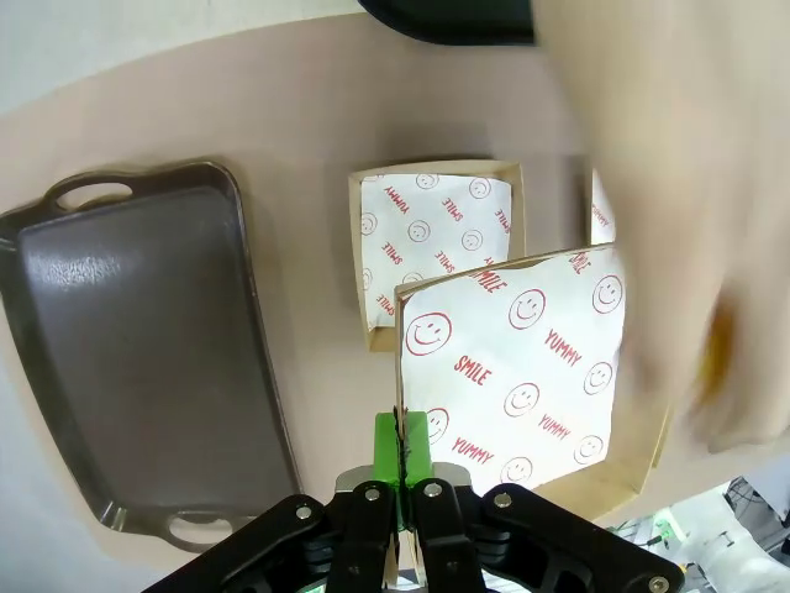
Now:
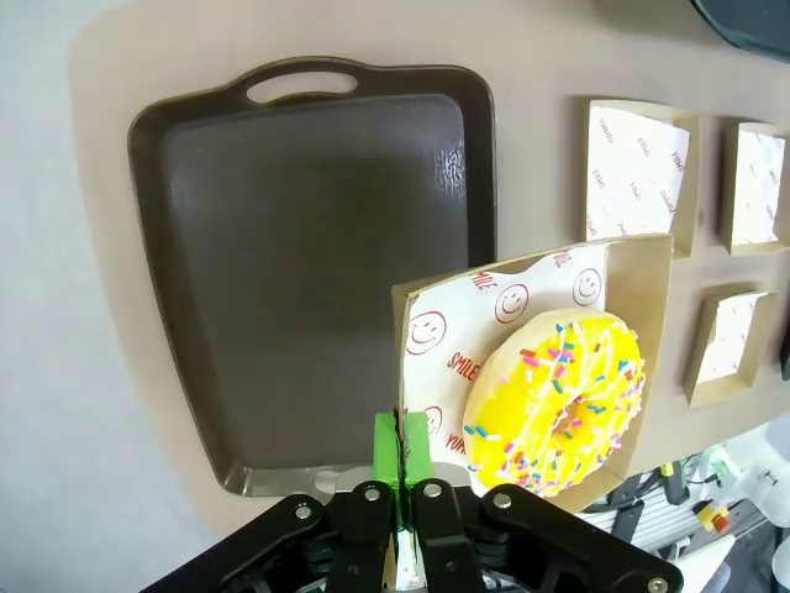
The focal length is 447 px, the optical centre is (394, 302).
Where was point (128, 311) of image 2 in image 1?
[17, 374]
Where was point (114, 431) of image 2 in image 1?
[25, 467]
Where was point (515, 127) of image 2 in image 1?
[285, 210]
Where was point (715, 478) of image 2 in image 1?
[660, 540]
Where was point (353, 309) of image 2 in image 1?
[164, 386]
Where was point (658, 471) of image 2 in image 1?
hidden
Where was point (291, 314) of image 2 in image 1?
[120, 386]
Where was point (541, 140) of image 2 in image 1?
[315, 219]
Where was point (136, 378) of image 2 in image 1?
[30, 427]
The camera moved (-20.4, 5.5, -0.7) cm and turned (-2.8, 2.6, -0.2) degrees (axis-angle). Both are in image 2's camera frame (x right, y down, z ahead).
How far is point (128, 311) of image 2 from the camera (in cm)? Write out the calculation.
Match in image 1: (17, 374)
Lens distortion: too large to triangulate
Depth ~ 37.0 cm
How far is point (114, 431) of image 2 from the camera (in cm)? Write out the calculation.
Match in image 1: (25, 467)
Lens distortion: too large to triangulate
Depth ~ 41.9 cm
